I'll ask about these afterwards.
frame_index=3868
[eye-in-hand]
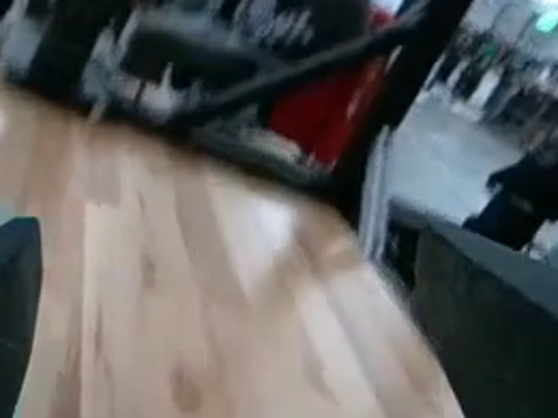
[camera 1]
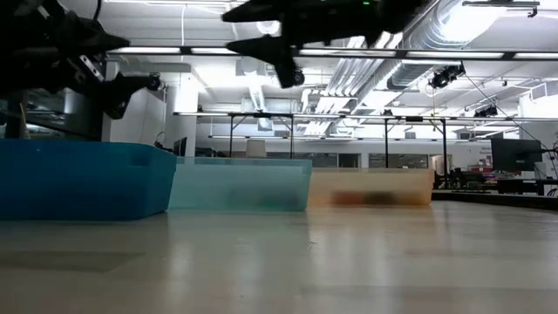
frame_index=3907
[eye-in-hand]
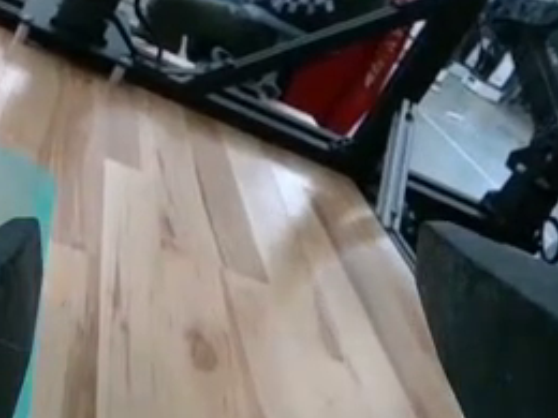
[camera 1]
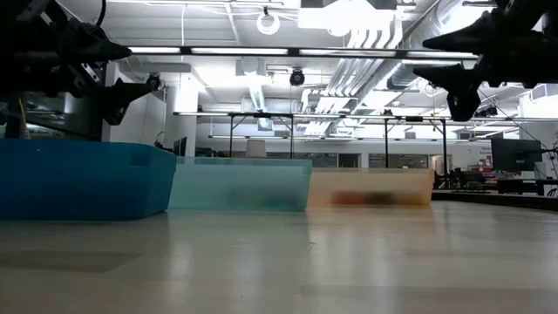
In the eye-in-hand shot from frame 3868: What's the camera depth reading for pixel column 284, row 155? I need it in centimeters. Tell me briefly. Around 89.2 centimetres.
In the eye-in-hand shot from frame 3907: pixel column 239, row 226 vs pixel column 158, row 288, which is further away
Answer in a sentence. Pixel column 239, row 226 is farther.
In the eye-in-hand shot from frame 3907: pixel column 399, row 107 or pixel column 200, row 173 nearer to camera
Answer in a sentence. Pixel column 200, row 173 is closer.
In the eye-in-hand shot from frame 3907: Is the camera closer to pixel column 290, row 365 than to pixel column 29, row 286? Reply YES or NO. NO.
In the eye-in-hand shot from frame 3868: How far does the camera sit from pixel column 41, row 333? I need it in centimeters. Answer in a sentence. It's 38.6 centimetres away.
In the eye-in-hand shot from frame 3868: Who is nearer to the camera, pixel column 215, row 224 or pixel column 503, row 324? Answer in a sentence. Pixel column 503, row 324 is in front.
